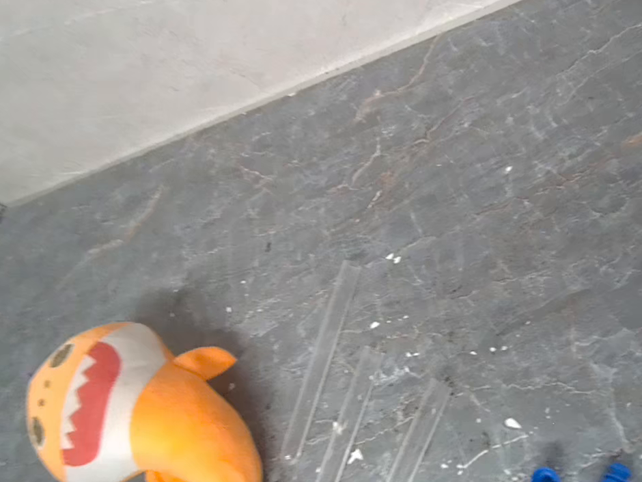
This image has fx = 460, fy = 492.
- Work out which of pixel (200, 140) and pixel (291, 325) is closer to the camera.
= pixel (291, 325)
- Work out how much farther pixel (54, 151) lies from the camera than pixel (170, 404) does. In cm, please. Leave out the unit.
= 35.6
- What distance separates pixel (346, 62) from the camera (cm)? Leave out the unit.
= 48.8
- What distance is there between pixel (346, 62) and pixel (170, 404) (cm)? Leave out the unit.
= 34.1
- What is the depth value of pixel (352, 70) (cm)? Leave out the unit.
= 47.9
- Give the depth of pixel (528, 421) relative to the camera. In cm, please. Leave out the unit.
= 25.4
